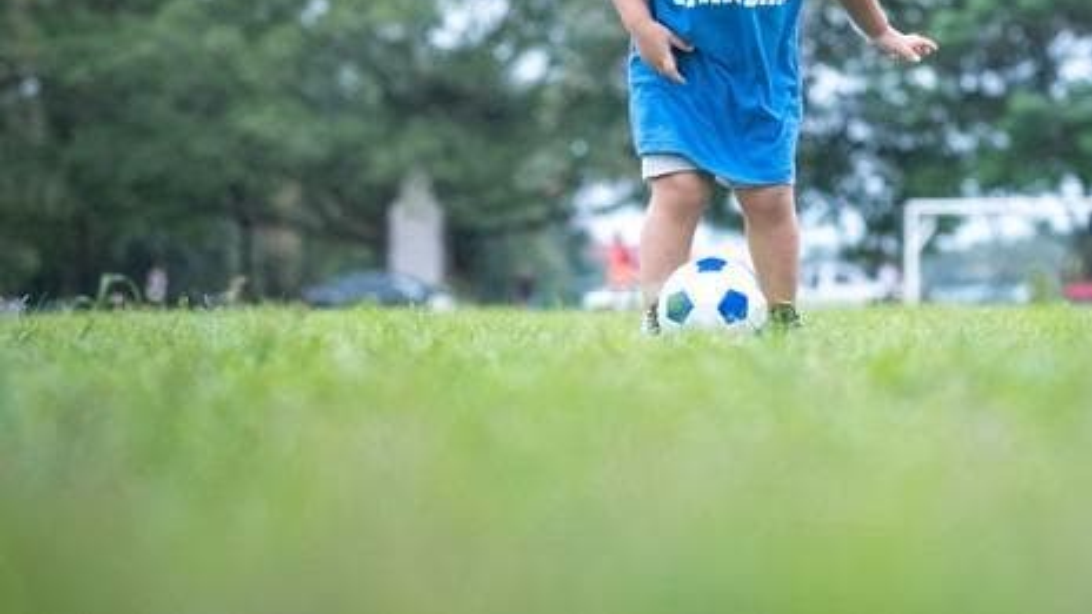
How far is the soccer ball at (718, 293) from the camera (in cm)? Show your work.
Edges: (657, 304), (765, 304)
Real size ~ 29.1 cm
Size in the image = 765 - 657 = 108 px
Focal length ~ 1680 px
Depth = focal length * real size / size in the image = 1680 * 29.1 / 108 = 452.7 cm
